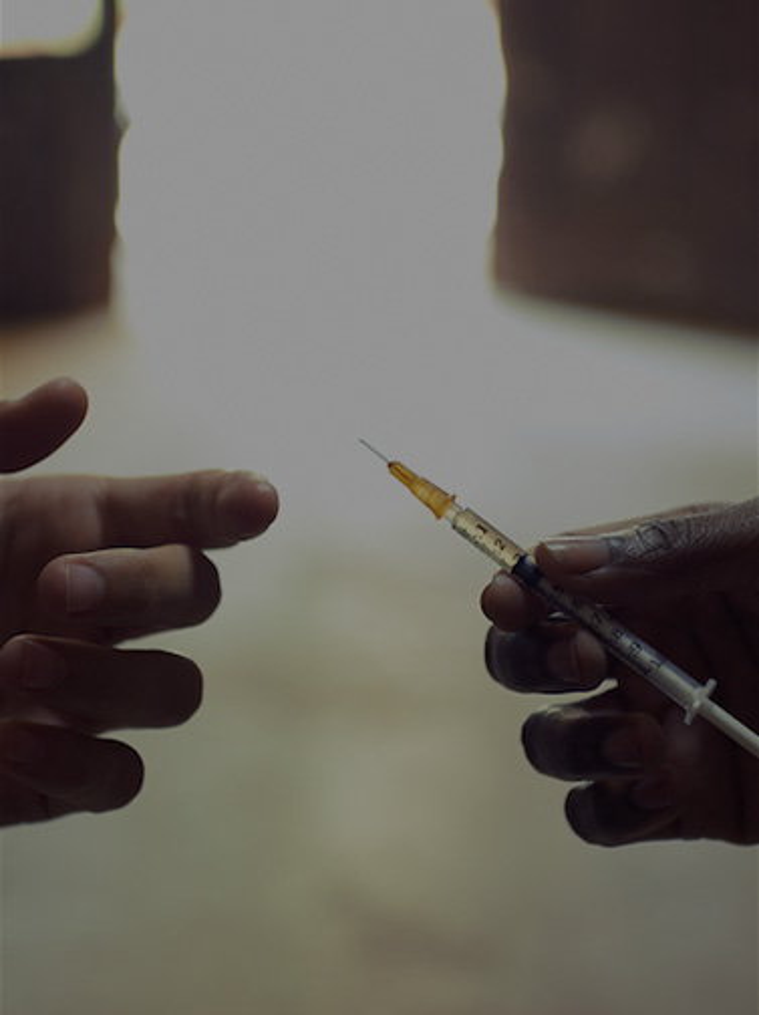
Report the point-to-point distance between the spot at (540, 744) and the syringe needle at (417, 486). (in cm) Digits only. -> 8.7
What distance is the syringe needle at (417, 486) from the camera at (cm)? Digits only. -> 48.3
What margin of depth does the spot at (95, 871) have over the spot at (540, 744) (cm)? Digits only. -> 10.5
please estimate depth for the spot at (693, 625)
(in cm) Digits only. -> 54.5
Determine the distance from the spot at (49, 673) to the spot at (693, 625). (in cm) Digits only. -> 18.7
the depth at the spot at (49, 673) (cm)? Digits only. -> 49.4
